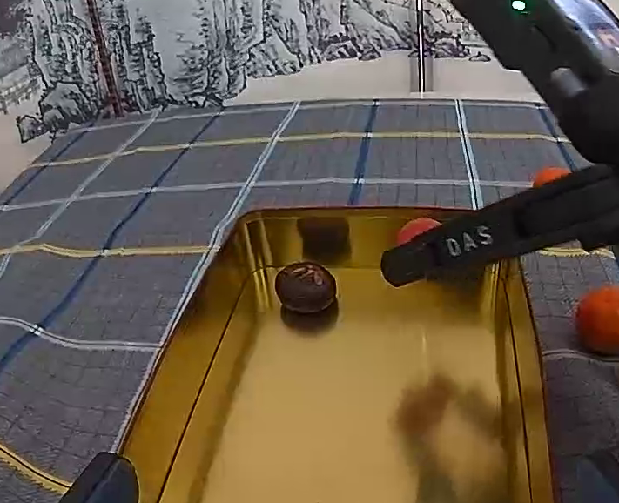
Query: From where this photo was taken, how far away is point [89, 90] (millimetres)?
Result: Approximately 810mm.
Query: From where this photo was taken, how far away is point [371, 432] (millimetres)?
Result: Approximately 258mm.
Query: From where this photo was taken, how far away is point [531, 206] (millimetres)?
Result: Approximately 150mm.
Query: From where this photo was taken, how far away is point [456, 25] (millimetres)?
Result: Approximately 756mm.
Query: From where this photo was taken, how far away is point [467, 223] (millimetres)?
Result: Approximately 169mm.
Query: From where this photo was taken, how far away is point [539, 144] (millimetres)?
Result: Approximately 521mm.
